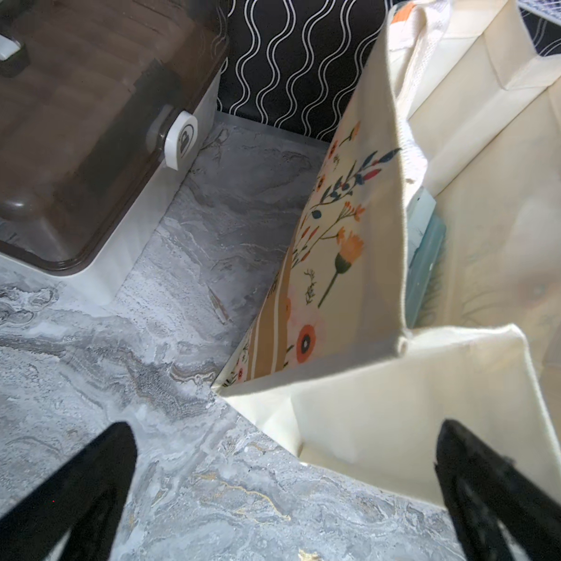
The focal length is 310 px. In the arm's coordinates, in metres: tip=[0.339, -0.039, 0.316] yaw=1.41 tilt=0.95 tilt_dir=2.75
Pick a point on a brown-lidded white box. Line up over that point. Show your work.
Brown-lidded white box: at (15, 146)
Where the gripper would land: (207, 428)
Gap right in the image ≈ -0.152 m
Gap up in the image ≈ 0.157 m
Image right, in the arm's axes = (cos(yaw), sin(yaw)) = (cos(1.41), sin(1.41)) = (0.160, 0.987)
Image up, in the arm's axes = (-sin(yaw), cos(yaw)) = (-0.987, 0.160)
Move = gap right × image right + gap up × image up = -0.152 × (0.160, 0.987) + 0.157 × (-0.987, 0.160) = (-0.179, -0.125) m
Target = tip + move = (0.339, -0.039) + (-0.179, -0.125) = (0.160, -0.164) m
Distance to move = √((-0.179)² + (-0.125)²) = 0.218 m
Lined up before the move (within 0.02 m)? 0.218 ≥ 0.02, so no
